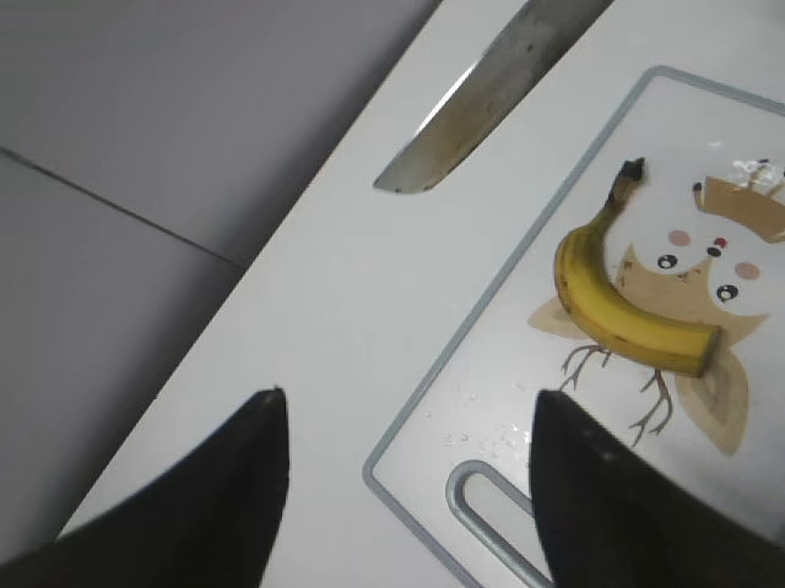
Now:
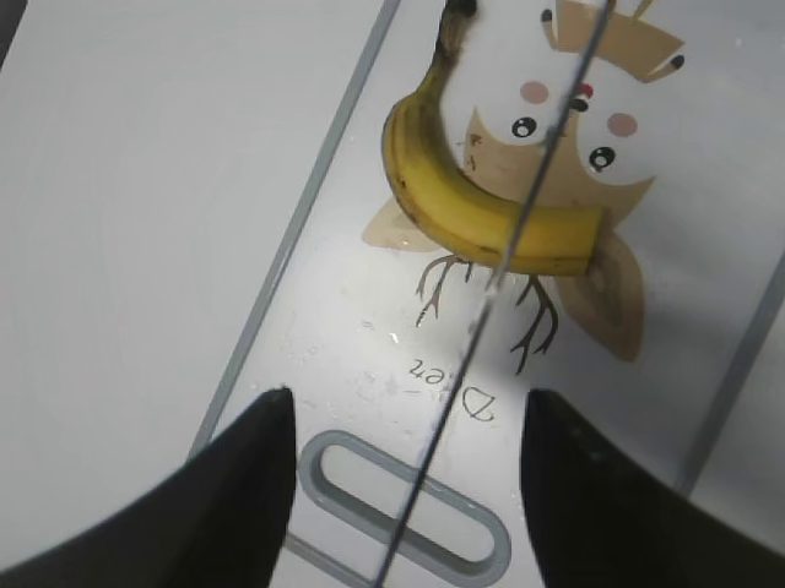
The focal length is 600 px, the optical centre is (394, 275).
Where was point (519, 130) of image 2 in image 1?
[663, 263]
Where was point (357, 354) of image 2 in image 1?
[508, 406]
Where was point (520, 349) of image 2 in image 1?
[638, 427]
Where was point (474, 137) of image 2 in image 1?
[626, 263]
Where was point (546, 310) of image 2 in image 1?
[664, 400]
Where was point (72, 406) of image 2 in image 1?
[300, 403]
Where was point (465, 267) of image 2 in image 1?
[603, 356]
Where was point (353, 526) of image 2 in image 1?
[479, 540]
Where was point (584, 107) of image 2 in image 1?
[717, 254]
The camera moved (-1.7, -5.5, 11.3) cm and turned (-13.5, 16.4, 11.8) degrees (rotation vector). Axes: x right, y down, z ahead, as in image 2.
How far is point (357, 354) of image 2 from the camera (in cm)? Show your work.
Match in image 1: (508, 406)
Lens distortion: small
Corrected for the turn = (508, 406) rotated by (13.5, -16.4, -11.8) degrees = (344, 254)
Parallax in y = 254 − 354 = -100 px
Pixels from centre = 254 − 275 = -21 px
Depth = (focal length × move down − pixels from centre × move ahead) ÷ parallax = (600 × (-5.5) − (-21) × 11.3) ÷ (-100) = (-3300 − (-237.3)) ÷ (-100) = -3062.7 ÷ (-100) = 30.6 cm
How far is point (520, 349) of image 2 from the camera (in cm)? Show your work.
Match in image 1: (638, 427)
Lens distortion: small
Corrected for the turn = (638, 427) rotated by (13.5, -16.4, -11.8) degrees = (461, 246)
Parallax in y = 246 − 349 = -103 px
Pixels from centre = 246 − 275 = -29 px
Depth = (focal length × move down − pixels from centre × move ahead) ÷ parallax = (600 × (-5.5) − (-29) × 11.3) ÷ (-103) = (-3300 − (-327.7)) ÷ (-103) = -2972.3 ÷ (-103) = 28.9 cm
